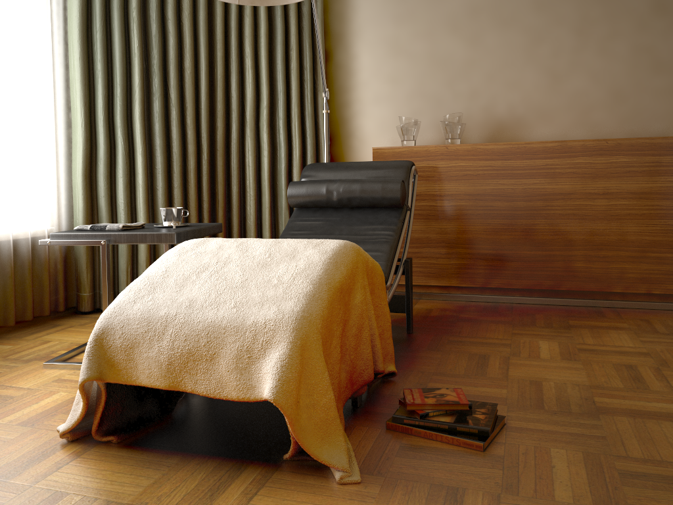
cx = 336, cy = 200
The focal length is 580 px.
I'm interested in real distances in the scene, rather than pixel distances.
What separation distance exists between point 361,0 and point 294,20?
0.53 meters

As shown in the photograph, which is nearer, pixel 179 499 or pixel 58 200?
pixel 179 499

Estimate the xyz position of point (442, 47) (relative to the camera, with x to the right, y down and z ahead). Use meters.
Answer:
(0.68, -0.99, 3.74)

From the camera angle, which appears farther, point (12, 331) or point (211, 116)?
point (211, 116)

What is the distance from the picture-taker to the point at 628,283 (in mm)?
3054

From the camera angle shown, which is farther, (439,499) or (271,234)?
(271,234)

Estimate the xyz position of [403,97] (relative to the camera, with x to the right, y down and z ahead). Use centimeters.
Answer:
(44, -68, 383)

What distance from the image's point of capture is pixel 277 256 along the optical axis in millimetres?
1706

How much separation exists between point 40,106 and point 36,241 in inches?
26.9

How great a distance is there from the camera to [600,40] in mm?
3456

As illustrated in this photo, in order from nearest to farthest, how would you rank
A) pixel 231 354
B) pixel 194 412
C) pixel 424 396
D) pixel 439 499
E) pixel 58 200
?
pixel 439 499
pixel 231 354
pixel 424 396
pixel 194 412
pixel 58 200

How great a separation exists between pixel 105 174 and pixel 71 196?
0.22 meters

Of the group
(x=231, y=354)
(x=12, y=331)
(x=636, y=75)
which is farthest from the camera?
(x=636, y=75)

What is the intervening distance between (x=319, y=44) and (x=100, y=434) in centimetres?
218

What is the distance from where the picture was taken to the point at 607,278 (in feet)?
10.1

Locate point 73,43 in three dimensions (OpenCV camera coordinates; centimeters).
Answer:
(-140, -83, 309)

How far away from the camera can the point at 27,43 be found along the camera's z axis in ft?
9.56

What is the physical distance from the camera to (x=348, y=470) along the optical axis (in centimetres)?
135

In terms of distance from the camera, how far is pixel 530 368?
6.97 feet

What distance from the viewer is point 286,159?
3635 millimetres

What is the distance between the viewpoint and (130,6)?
3.20 metres

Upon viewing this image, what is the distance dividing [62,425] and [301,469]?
2.46 ft

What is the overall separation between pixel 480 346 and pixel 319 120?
1.89 meters
